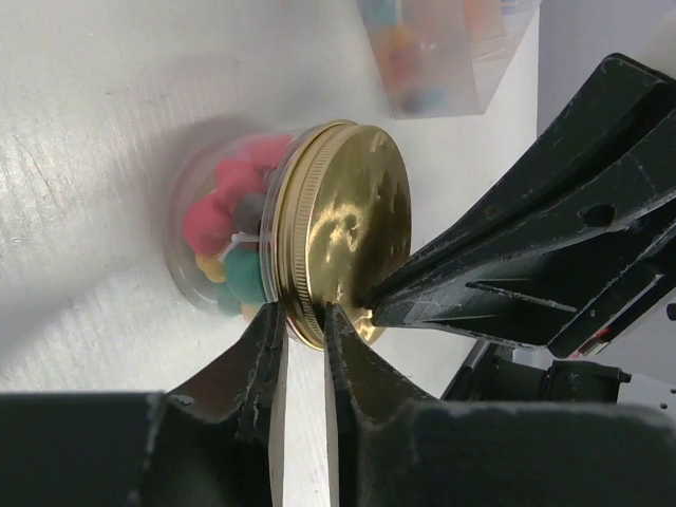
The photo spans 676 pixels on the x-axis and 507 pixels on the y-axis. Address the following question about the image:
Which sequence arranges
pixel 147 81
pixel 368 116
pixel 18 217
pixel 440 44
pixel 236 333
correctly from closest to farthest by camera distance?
1. pixel 18 217
2. pixel 147 81
3. pixel 236 333
4. pixel 368 116
5. pixel 440 44

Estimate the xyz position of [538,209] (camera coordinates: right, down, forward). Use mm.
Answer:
(68, -15, 161)

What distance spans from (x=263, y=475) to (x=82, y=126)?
0.111 meters

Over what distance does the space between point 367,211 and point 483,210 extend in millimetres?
41

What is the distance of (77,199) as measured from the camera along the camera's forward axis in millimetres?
130

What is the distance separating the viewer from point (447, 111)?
0.995 feet

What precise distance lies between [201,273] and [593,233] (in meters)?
0.134

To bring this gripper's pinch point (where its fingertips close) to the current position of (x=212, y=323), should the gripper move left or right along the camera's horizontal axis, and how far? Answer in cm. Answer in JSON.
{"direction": "left", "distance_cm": 3.9}

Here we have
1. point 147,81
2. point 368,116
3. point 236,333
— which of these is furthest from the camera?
point 368,116

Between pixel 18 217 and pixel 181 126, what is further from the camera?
pixel 181 126

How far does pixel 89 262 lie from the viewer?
13.6 centimetres

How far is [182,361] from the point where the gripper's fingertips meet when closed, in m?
0.057

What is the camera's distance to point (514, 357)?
552 mm

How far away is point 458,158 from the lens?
33.2cm

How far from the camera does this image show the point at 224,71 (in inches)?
6.43

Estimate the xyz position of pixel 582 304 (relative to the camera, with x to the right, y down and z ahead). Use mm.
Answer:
(95, 20, 184)

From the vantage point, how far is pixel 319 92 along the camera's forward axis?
205 mm

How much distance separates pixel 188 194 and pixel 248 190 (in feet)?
0.079

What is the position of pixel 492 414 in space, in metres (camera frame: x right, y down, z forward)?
(0.011, 0.011, 0.033)

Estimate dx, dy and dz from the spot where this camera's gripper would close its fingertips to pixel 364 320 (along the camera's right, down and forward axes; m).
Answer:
(0.021, 0.006, 0.028)

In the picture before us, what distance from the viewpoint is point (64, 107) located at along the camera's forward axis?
4.87 inches

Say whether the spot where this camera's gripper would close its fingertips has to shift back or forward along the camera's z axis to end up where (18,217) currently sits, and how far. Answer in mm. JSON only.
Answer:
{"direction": "back", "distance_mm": 30}

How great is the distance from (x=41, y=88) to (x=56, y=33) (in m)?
0.015

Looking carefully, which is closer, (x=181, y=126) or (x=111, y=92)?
(x=111, y=92)

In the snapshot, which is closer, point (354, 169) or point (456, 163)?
point (354, 169)

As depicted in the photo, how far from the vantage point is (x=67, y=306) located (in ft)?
0.435

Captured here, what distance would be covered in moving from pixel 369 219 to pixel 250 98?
65 mm
